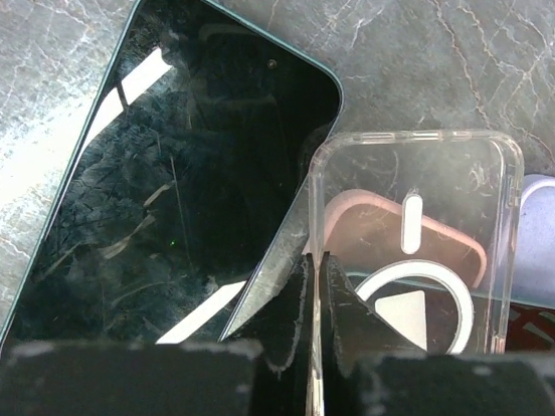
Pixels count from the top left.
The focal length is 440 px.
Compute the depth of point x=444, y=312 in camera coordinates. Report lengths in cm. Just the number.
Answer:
16.8
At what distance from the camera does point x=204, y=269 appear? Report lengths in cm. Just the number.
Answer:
16.1
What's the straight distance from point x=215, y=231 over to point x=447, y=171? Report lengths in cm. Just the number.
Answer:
9.1
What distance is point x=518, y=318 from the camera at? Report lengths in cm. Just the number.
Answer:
17.7
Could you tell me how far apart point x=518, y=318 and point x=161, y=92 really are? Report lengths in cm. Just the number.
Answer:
16.7
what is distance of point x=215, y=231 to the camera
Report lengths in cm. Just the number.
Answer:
15.7
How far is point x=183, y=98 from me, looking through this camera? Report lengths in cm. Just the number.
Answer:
14.2
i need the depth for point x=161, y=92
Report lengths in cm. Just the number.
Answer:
14.1
